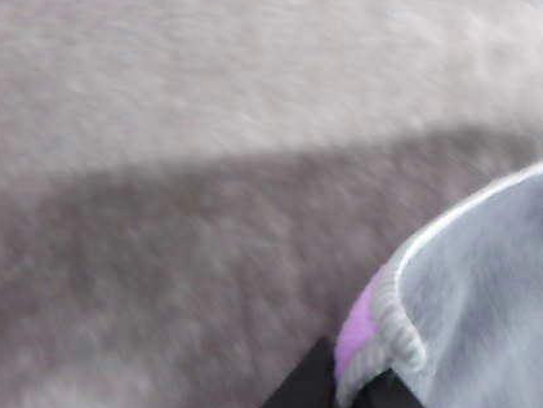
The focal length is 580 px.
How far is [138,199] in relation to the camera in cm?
14.9

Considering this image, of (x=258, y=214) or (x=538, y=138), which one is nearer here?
(x=258, y=214)

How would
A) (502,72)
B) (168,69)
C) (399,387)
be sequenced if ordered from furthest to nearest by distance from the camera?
1. (502,72)
2. (168,69)
3. (399,387)

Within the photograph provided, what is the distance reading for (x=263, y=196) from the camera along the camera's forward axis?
0.169 m

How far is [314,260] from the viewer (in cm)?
17.7

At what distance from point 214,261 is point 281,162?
0.119 ft

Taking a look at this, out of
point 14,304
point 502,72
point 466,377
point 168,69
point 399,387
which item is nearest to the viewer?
point 399,387

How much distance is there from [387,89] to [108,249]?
0.109 m

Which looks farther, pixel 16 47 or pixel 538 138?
pixel 538 138

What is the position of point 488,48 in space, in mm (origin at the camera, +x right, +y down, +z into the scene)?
(89, -64, 236)

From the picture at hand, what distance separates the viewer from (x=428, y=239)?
196 millimetres

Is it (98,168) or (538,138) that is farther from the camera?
(538,138)

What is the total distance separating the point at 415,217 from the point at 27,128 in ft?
0.410

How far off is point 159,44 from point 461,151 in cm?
12.2

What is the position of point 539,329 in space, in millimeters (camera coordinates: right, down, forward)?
(110, 52, 231)

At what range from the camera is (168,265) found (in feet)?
0.499

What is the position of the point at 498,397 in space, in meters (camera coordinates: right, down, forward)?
(0.086, 0.074, 0.215)

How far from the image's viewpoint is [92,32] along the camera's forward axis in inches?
5.75

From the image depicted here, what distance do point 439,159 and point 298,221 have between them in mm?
69

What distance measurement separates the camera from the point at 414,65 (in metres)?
0.209

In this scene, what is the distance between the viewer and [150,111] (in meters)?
0.153

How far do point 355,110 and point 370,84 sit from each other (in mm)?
12

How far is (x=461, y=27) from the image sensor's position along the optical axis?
0.226 meters
